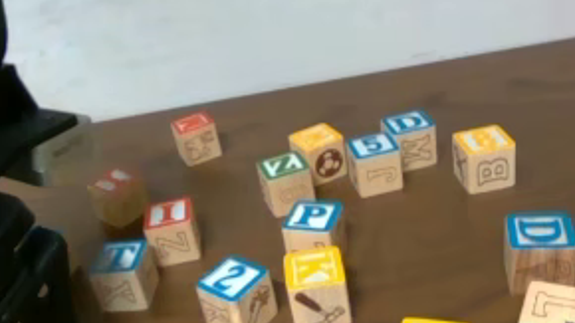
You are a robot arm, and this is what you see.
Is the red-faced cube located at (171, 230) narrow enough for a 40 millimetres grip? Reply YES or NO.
YES

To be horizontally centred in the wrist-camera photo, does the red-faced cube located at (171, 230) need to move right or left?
Right

